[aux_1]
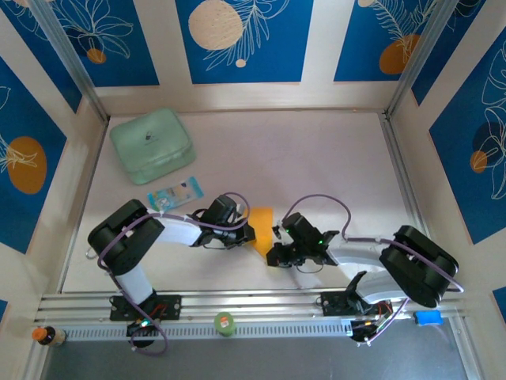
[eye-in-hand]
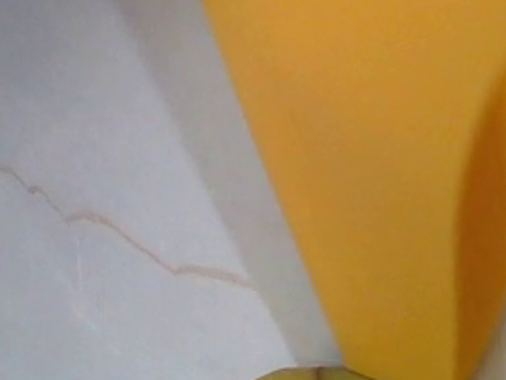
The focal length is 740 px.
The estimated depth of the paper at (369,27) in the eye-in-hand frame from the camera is 7.4 cm.
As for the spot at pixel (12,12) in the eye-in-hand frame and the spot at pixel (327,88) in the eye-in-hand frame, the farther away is the spot at pixel (12,12) in the eye-in-hand frame.
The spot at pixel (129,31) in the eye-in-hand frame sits 10.6 cm from the camera.
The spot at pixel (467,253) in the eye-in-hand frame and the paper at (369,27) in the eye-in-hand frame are 2.5 cm apart.
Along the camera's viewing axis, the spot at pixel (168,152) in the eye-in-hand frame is 10.8 cm out.
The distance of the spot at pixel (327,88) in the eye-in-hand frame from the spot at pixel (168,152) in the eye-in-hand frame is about 3.4 cm.
